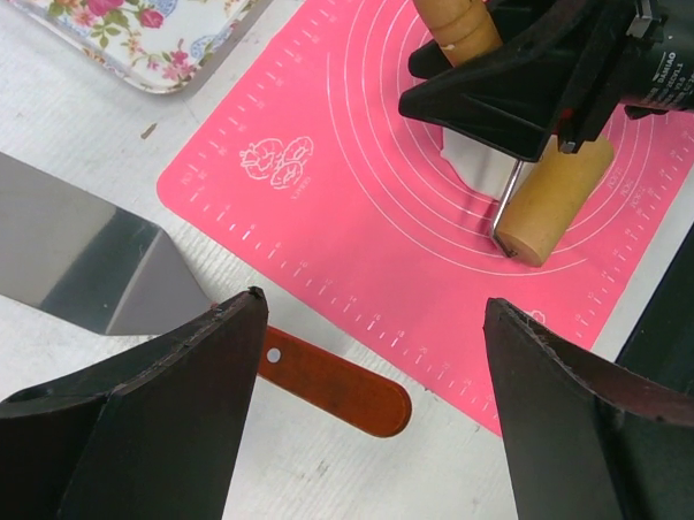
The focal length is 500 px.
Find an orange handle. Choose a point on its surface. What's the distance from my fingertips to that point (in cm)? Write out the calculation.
Where the fingertips would meet: at (372, 306), depth ≈ 14.9 cm
Orange handle: at (343, 388), depth ≈ 23.1 cm
Forward = object depth - fingertip depth = 23.1 - 14.9 = 8.2 cm
Right of the fingertips ≈ -1.6 cm
Down from the fingertips ≈ 4.7 cm
Distance = √(forward² + right² + down²) = √(8.2² + (-1.6)² + 4.7²) = 9.6 cm
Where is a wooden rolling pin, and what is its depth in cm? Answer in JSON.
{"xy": [559, 183], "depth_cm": 31.9}
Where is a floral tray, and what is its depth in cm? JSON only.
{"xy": [150, 18], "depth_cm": 30.1}
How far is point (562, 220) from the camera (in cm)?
32.0
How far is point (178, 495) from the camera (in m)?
0.093
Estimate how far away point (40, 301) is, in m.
0.279
